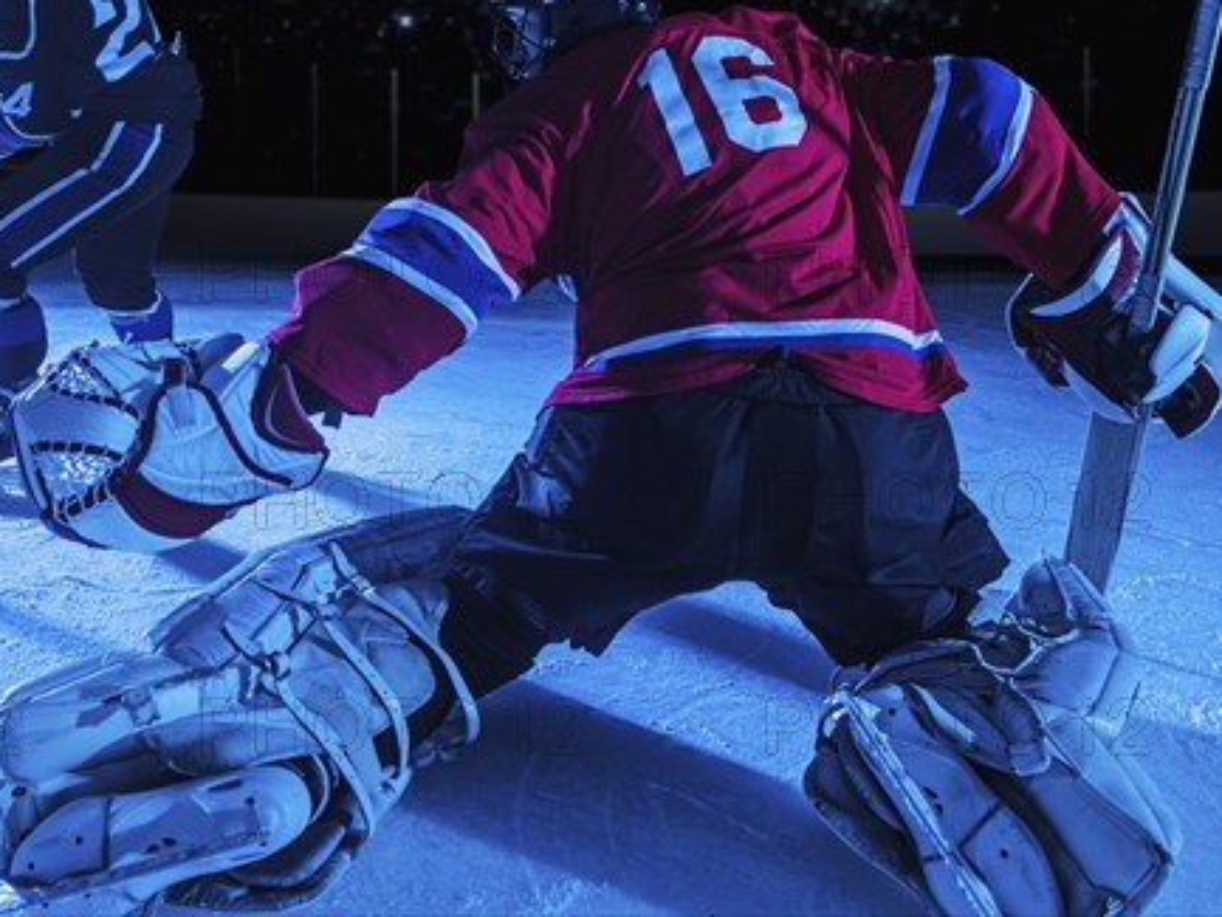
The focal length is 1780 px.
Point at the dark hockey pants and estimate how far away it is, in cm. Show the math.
Pixel: (721, 523)
Opposite edges: (455, 551), (969, 500)
Span in the image = √((969 − 455)² + (551 − 500)²) = 517 px
Real span ≈ 66.8 cm
Depth = focal length × real span / span in the image = 1780 × 66.8 / 517 = 230.0 cm
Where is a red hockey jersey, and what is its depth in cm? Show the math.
Pixel: (709, 213)
Opposite edges: (303, 280), (1082, 162)
Span in the image = √((1082 − 303)² + (280 − 162)²) = 788 px
Real span ≈ 103.2 cm
Depth = focal length × real span / span in the image = 1780 × 103.2 / 788 = 233.1 cm
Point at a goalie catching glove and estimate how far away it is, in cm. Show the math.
Pixel: (162, 438)
Opposite edges: (18, 458), (309, 421)
Span in the image = √((309 − 18)² + (458 − 421)²) = 293 px
Real span ≈ 35.1 cm
Depth = focal length × real span / span in the image = 1780 × 35.1 / 293 = 213.2 cm
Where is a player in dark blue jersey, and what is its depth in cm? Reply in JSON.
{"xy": [49, 102], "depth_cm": 426.2}
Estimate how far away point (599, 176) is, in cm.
235.7
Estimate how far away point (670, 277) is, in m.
2.313
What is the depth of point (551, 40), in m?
2.534
